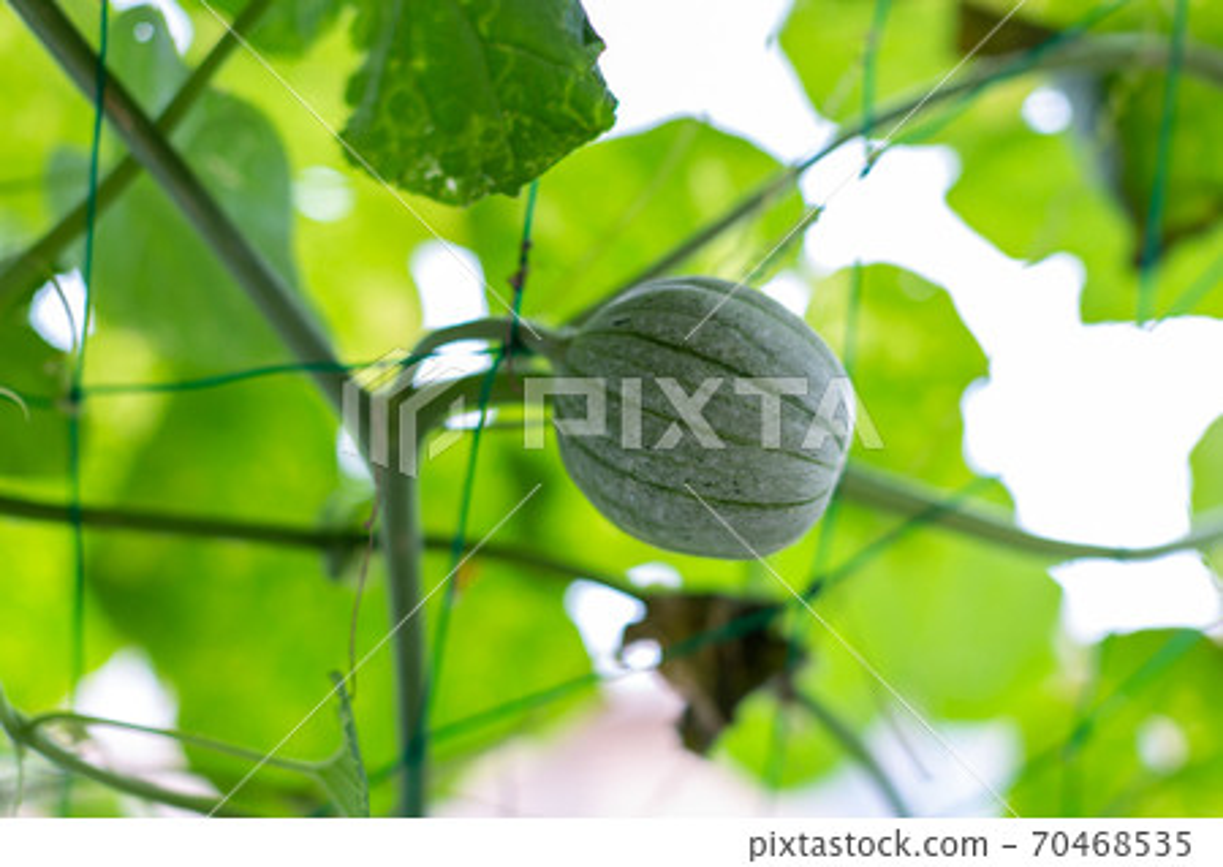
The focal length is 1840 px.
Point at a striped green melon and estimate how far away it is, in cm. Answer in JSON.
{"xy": [699, 471], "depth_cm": 41.4}
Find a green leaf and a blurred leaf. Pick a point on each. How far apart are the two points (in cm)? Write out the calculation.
Green leaf: pixel (172, 254), depth ≈ 54.8 cm
Blurred leaf: pixel (634, 216), depth ≈ 58.0 cm
Offset across the image ≈ 13.9 cm
Depth offset = 58.0 - 54.8 = 3.2 cm
Straight-line distance = sqrt(offset across the image^2 + depth offset^2) = sqrt(13.9^2 + 3.2^2) = 14.3 cm
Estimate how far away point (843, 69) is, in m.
0.616
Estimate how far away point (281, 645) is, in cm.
59.5
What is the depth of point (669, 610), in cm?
51.8
